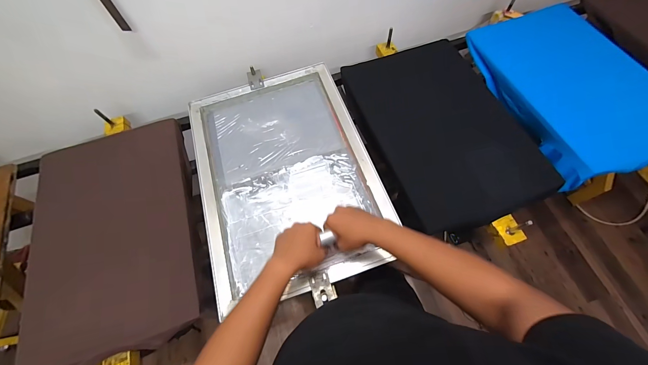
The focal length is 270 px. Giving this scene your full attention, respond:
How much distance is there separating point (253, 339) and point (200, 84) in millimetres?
947

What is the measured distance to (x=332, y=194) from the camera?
2.415 feet

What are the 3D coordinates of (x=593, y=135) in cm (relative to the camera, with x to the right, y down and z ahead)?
(91.3, -15.8, 92.4)

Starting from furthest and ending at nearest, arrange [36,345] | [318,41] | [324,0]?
[318,41]
[324,0]
[36,345]

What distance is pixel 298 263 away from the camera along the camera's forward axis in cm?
48.5

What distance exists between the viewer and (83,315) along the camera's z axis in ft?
2.171

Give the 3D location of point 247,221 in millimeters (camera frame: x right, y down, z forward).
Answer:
(-204, 103, 720)

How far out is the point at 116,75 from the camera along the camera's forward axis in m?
1.302

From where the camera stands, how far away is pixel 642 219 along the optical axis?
1.525m

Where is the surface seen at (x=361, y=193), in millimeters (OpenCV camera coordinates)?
(102, 28, 734)

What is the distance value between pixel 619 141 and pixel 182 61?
147.0cm

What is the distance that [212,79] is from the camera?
3.450ft

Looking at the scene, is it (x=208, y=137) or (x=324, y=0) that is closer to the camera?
(x=208, y=137)

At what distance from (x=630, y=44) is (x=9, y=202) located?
215.2 centimetres

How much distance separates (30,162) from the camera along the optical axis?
89.9 centimetres

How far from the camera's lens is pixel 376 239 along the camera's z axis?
1.601 feet

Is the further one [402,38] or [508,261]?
[508,261]

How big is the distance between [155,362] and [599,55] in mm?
2199

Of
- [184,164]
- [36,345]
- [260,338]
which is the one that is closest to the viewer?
[260,338]

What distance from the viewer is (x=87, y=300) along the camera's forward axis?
0.674m

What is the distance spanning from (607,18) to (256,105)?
1.354 meters

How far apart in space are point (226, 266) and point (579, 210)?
1.882 m

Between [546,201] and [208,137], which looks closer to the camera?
[208,137]
